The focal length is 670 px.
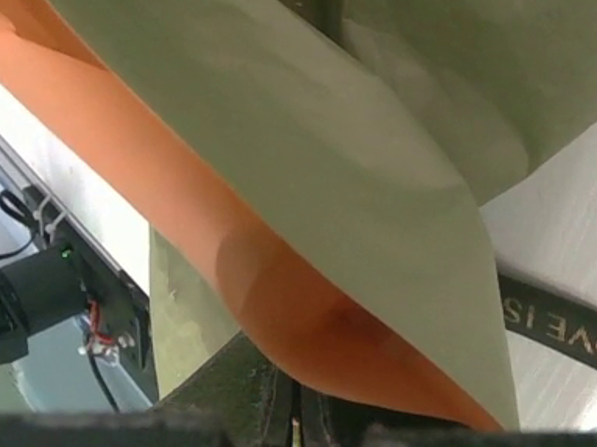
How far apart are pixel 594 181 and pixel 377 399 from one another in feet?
0.481

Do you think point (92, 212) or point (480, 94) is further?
point (92, 212)

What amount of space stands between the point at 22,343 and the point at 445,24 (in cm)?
44.7

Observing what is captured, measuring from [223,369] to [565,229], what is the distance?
156 mm

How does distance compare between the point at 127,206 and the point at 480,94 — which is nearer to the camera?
the point at 480,94

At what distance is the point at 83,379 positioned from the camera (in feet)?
2.333

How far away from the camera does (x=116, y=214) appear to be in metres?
0.491

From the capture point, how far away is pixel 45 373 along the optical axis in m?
0.839

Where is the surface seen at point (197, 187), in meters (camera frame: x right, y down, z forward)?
(-0.016, -0.006, 0.108)

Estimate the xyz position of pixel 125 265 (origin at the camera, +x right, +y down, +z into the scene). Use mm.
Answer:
(-132, 32, 517)

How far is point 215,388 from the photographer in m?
0.084

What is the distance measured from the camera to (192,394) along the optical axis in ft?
0.269

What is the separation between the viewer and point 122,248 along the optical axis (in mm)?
511

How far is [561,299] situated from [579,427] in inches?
2.35

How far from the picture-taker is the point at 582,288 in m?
0.216

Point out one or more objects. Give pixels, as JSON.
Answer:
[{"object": "paper", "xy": [340, 161]}]

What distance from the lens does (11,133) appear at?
1.996 ft
